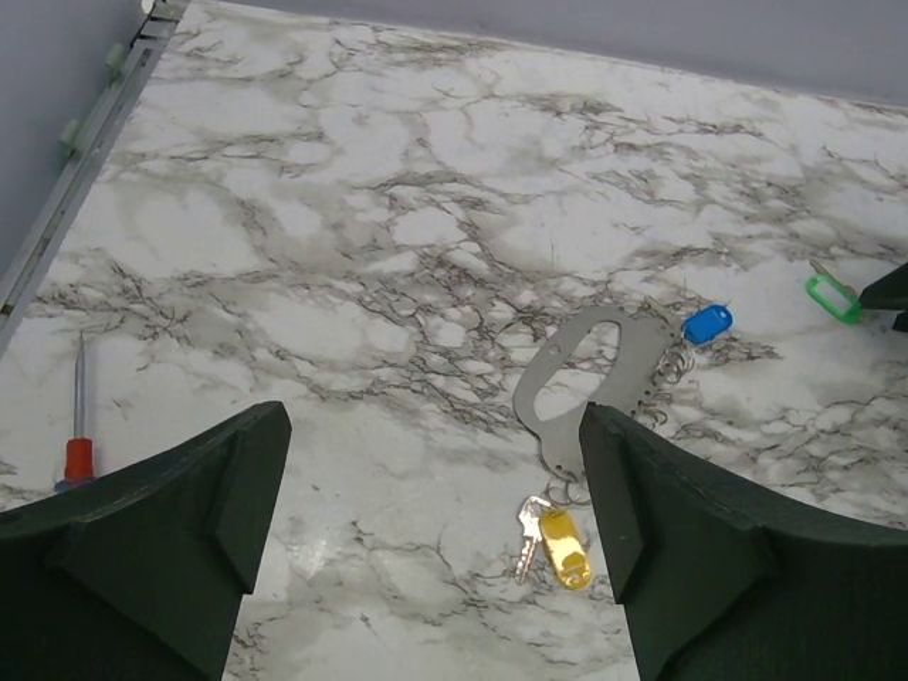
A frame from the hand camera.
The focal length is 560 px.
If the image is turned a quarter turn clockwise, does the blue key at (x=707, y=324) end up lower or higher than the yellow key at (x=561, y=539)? Lower.
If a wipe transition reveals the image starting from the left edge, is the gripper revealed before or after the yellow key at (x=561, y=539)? Before.
